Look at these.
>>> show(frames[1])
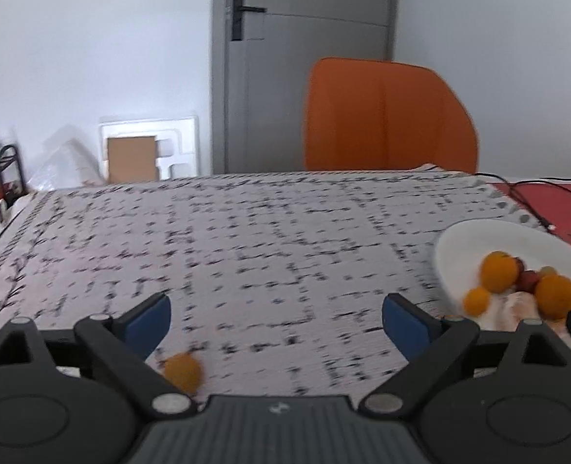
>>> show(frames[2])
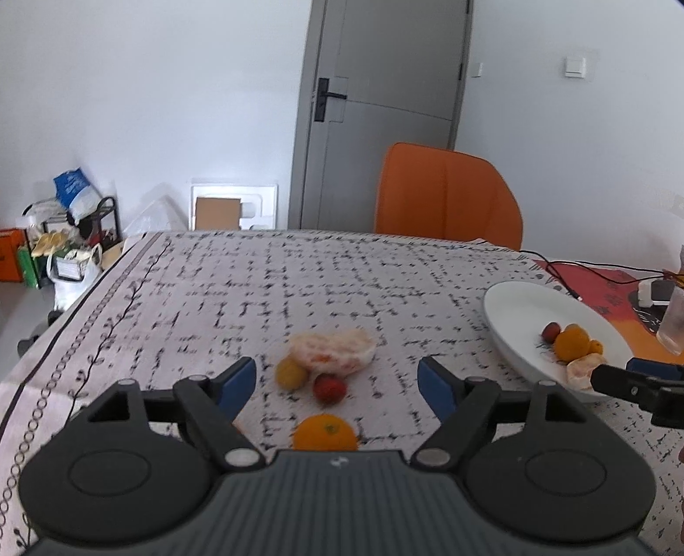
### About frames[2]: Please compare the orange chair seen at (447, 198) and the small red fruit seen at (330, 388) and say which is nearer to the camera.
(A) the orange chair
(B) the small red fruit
B

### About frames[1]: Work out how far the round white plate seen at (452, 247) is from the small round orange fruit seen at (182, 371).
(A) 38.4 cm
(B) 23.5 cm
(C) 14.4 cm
B

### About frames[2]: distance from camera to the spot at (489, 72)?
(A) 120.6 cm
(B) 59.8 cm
A

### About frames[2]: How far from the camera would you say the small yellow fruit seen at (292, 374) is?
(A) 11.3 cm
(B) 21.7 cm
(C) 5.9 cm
B

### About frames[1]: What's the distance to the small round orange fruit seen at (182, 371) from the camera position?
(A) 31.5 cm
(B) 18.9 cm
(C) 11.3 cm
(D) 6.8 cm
B

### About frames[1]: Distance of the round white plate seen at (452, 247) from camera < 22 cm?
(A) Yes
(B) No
B

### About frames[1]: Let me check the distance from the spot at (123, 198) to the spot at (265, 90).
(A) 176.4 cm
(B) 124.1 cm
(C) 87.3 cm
B

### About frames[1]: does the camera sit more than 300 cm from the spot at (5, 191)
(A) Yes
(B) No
B

